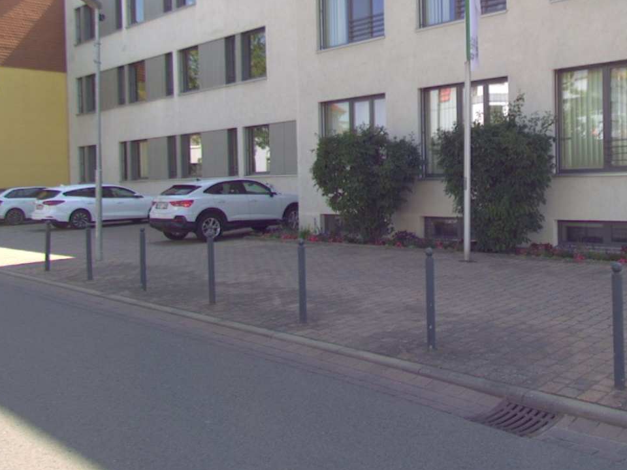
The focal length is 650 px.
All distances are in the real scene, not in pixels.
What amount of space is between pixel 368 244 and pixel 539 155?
4.43m

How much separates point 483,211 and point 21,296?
729cm

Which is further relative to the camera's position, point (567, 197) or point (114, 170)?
point (114, 170)

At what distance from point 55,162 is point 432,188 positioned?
2550 centimetres

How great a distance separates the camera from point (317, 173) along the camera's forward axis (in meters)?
13.9

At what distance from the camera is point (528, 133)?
437 inches

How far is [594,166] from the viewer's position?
1170 centimetres

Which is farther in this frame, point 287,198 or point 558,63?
point 287,198

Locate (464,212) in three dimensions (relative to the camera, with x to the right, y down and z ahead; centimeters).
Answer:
(274, -39, 1150)

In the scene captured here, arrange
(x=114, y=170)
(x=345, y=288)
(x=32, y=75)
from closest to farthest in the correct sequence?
(x=345, y=288) → (x=114, y=170) → (x=32, y=75)

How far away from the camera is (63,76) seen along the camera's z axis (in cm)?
3443

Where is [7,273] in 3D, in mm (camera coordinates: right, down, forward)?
(-5503, 639, 13168)

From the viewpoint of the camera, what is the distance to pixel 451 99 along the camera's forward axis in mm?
14071

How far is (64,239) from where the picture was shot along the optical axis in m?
20.6

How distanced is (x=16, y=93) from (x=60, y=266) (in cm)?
2265

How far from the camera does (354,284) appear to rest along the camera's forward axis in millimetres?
9575

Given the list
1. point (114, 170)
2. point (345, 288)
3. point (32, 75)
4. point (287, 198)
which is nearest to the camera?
point (345, 288)

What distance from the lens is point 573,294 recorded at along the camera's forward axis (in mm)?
7828

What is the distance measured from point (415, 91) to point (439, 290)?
677 centimetres

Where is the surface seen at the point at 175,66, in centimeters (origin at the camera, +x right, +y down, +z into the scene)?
(-533, -653, 2670)

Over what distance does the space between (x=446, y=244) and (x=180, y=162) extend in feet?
52.4

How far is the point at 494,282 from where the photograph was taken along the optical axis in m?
8.98
